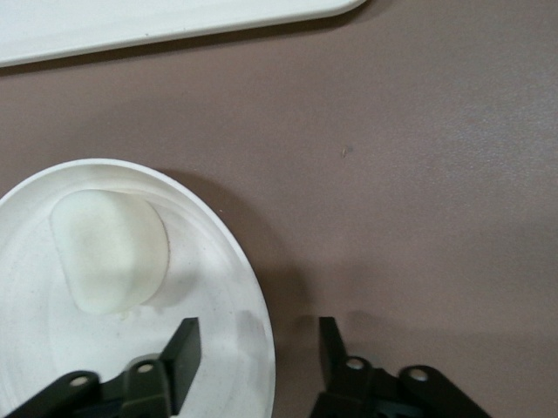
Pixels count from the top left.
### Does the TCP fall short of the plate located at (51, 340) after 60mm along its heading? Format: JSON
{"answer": false}

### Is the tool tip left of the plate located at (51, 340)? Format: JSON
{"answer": false}

